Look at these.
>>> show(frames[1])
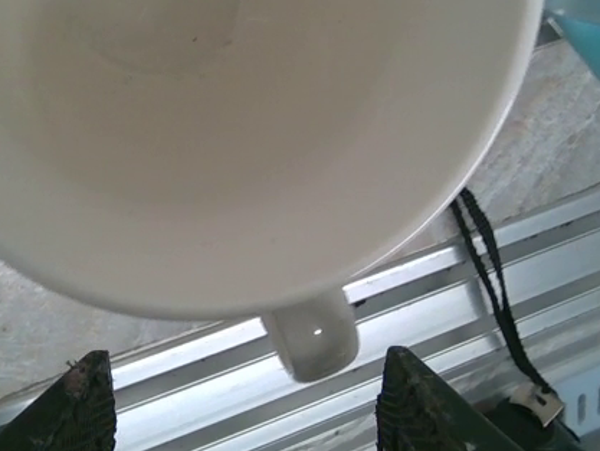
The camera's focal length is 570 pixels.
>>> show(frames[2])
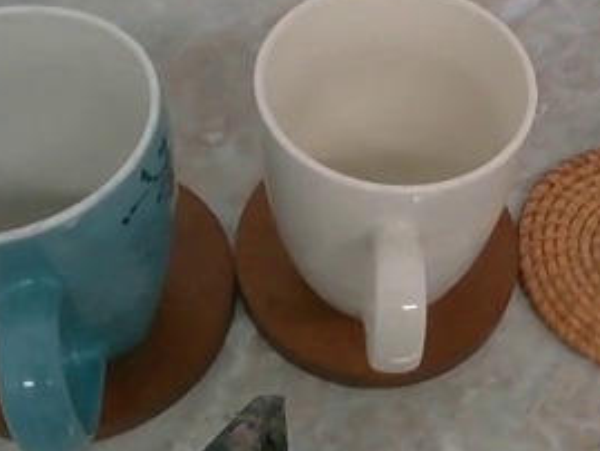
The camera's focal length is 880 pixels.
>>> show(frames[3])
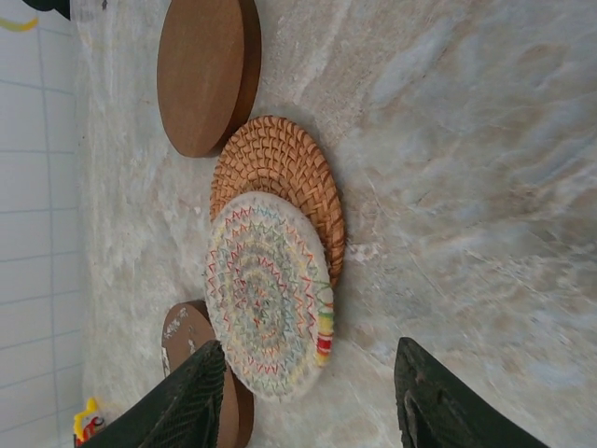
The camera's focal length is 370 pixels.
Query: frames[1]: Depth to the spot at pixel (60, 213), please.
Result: It's roughly 75 millimeters from the lens.
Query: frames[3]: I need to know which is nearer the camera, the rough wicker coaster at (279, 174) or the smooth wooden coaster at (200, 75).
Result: The rough wicker coaster, it seems.
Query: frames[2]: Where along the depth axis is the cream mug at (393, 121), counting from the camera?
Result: Estimated at 307 millimeters.
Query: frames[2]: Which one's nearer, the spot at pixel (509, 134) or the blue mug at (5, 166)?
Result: The spot at pixel (509, 134), I think.
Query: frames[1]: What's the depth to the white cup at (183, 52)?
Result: Around 148 millimeters.
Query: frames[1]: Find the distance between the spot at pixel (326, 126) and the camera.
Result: Approximately 101 millimeters.
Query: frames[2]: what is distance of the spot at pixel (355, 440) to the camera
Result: 310 millimeters.
